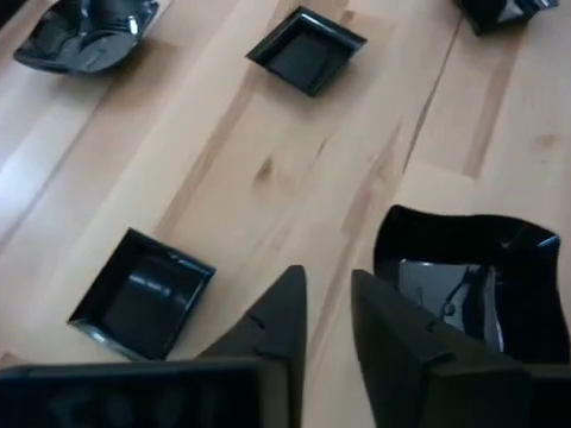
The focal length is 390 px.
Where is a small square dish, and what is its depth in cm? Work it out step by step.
Location: (131, 314)
Opposite edges: (112, 348), (168, 247)
Apparent size = √((168 - 112)² + (348 - 247)²) = 115 px
Real size ≈ 6.1 cm
Distance = focal length · real size / apparent size = 390 · 6.1 / 115 = 20.7 cm
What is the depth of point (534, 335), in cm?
19.3
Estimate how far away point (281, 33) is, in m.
0.283
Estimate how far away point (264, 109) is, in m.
0.275
